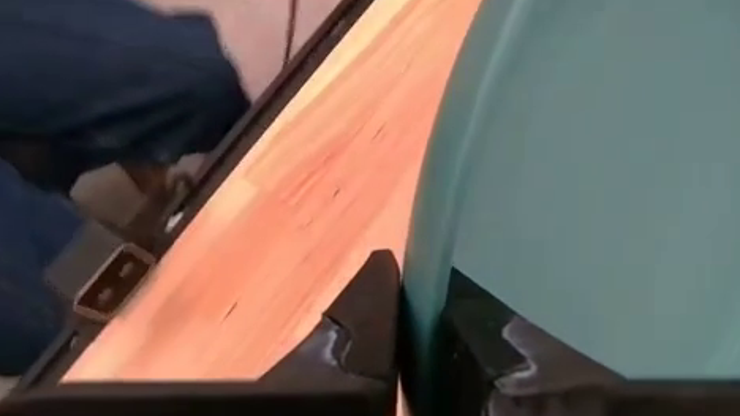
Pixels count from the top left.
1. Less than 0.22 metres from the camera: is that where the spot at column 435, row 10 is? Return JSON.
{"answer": false}
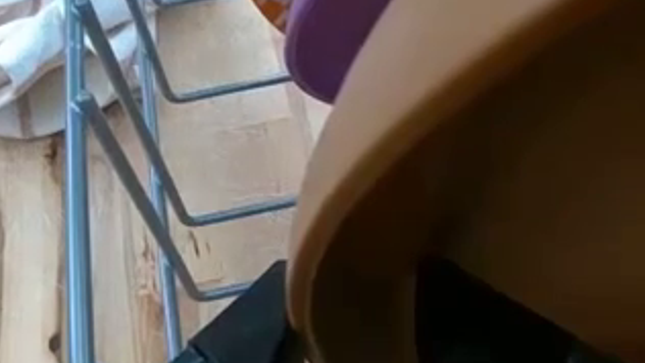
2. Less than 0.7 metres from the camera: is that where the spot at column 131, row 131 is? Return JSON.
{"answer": true}
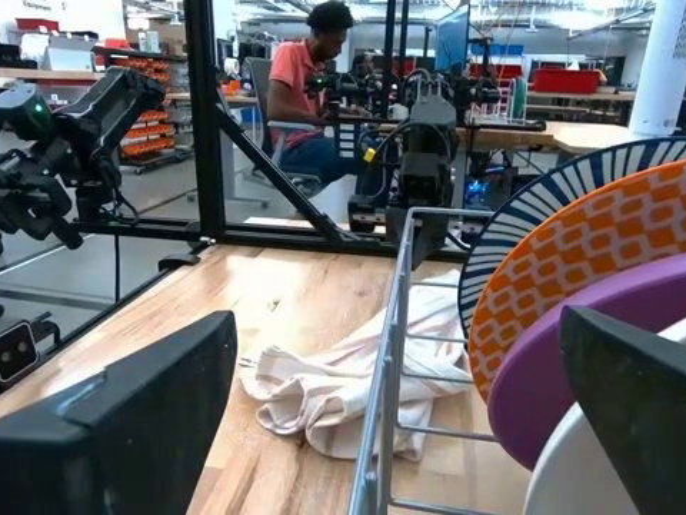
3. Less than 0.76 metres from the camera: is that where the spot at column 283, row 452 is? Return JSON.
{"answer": true}
